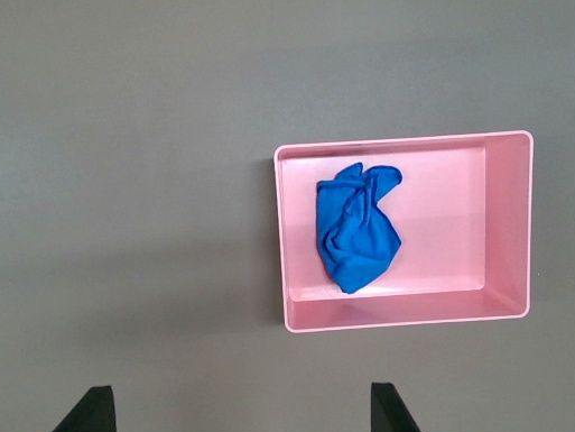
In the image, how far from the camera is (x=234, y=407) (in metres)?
0.68

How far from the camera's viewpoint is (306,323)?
0.59 metres

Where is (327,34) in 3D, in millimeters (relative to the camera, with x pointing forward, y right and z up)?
(615, 56, 252)

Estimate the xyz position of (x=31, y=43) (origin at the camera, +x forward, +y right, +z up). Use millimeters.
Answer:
(605, -361, 244)

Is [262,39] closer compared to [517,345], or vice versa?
[262,39]

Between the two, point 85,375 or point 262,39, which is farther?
point 85,375

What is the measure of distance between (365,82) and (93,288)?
19.91 inches

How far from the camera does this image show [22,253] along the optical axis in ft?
2.09

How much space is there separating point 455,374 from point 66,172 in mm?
669

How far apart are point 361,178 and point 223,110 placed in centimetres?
22.0

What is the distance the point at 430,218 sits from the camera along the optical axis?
0.65 metres

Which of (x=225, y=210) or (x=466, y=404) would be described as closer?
(x=225, y=210)

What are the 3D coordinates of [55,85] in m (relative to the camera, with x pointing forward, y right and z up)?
(0.612, -0.332, 0.186)

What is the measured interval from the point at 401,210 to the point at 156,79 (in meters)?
0.40

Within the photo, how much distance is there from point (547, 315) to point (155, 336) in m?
0.61

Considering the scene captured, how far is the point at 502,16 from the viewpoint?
2.033 feet

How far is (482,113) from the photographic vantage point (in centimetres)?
63.4

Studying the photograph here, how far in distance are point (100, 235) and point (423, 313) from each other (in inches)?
18.92

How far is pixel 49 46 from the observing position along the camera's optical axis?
60.6 cm

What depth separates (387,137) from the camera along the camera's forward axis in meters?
0.63

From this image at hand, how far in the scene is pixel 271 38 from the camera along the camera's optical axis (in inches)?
24.17
